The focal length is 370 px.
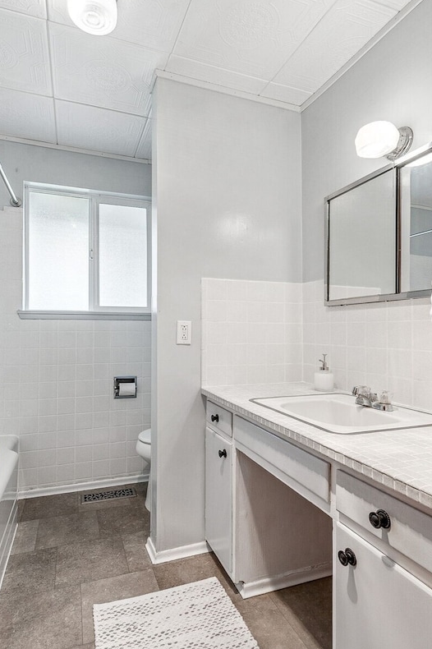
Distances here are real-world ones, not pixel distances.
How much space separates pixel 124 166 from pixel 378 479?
2780mm

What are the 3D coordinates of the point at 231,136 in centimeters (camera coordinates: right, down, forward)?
(8, -101, 204)

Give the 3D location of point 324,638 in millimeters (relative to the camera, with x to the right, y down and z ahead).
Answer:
(395, 1147, 1362)

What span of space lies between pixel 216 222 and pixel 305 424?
47.4 inches

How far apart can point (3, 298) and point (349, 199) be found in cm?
221

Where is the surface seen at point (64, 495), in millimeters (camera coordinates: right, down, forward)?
(-1048, 1181, 2527)

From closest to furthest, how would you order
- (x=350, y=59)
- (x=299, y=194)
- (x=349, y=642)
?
(x=349, y=642), (x=350, y=59), (x=299, y=194)

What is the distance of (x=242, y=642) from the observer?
1.32 m

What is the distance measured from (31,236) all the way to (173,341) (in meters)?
1.55

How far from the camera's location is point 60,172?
2676mm

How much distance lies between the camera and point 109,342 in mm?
2773

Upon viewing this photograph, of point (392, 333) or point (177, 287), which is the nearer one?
point (392, 333)

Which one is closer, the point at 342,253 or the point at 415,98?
the point at 415,98

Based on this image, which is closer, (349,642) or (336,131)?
(349,642)

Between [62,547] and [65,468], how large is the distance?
759 millimetres

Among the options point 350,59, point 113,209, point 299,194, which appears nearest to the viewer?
point 350,59

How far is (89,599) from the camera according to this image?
5.06ft

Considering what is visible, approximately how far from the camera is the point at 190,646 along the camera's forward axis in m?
1.31

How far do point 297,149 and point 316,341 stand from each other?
3.67ft

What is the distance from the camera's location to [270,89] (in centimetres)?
205

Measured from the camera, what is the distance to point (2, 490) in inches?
67.6

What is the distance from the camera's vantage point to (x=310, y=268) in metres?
2.11

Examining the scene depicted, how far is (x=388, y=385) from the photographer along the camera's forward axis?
1.59 m
